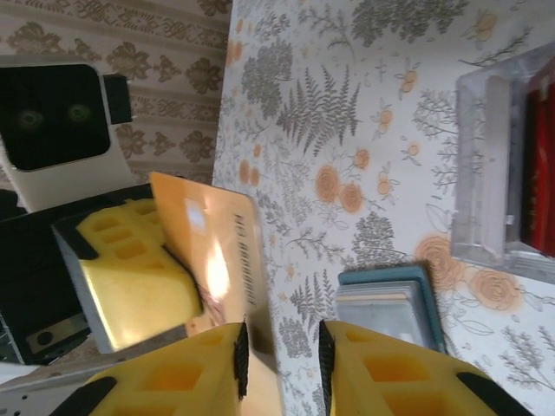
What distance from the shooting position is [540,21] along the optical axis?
0.191 m

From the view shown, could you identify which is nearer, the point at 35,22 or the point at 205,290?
the point at 205,290

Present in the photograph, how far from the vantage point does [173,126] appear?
67.0cm

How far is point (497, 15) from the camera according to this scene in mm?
210

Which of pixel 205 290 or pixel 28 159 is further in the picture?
pixel 28 159

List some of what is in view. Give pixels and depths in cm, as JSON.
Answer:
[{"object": "credit card", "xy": [214, 251], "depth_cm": 9.4}]

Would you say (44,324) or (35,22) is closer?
(44,324)

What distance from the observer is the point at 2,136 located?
0.136 meters

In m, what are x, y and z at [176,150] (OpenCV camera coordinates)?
(-0.211, -0.117, 0.690)

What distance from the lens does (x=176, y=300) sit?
0.110 metres

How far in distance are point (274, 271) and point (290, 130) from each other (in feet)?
0.628

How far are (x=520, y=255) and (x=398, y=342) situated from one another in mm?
126

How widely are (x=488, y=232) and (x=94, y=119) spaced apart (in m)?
0.195

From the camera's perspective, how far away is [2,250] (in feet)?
0.442

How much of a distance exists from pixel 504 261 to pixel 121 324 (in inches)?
6.66

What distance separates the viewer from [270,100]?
46.5 centimetres

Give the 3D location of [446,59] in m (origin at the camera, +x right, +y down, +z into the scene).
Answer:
(0.119, -0.107, 0.241)

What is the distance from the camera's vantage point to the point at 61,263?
5.89 inches
